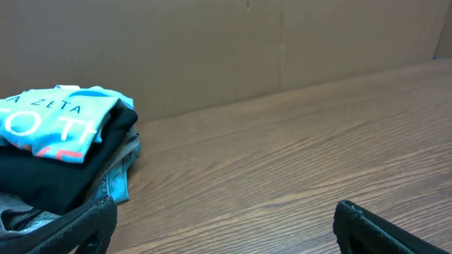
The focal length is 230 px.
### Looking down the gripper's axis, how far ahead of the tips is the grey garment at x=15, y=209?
0.120 m

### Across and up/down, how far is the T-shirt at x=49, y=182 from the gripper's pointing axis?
0.212 m left and 0.107 m down

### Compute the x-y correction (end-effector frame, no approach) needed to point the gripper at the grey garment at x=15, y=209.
0.240 m left and 0.125 m down

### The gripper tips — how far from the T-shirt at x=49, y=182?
0.277 m

